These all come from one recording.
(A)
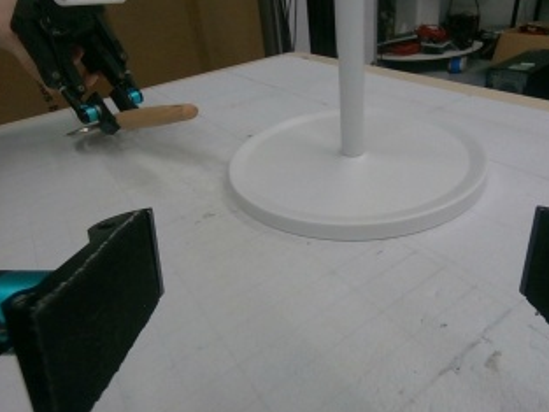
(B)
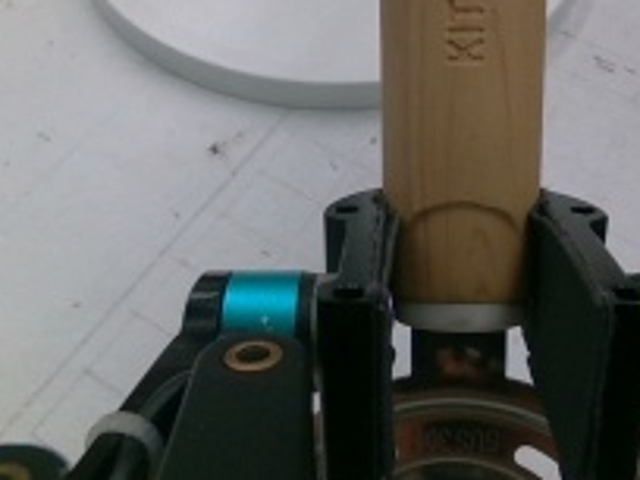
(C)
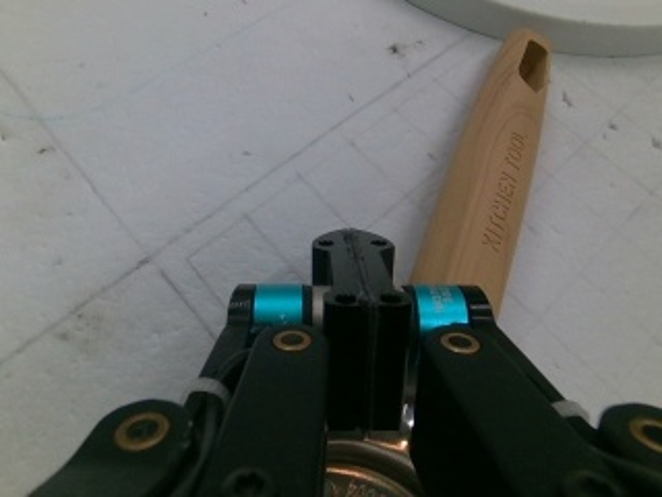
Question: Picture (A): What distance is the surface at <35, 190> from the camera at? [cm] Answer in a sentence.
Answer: The depth at the surface at <35, 190> is 36.0 cm.

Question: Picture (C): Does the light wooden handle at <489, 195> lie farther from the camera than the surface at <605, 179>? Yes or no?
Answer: no

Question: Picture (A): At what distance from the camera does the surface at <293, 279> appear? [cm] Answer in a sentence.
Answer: The estimated depth of the surface at <293, 279> from the camera is 21.5 cm.

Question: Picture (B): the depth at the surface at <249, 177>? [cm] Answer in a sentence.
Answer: In camera coordinates, the surface at <249, 177> has a depth of 22.5 cm.

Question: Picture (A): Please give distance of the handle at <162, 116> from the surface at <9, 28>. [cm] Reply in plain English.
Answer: Straight-line distance, the handle at <162, 116> to the surface at <9, 28>: 16.6 cm.

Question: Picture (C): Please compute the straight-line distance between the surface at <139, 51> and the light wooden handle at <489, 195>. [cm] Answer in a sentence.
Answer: The segment joining the surface at <139, 51> and the light wooden handle at <489, 195> has a length of 11.9 cm.

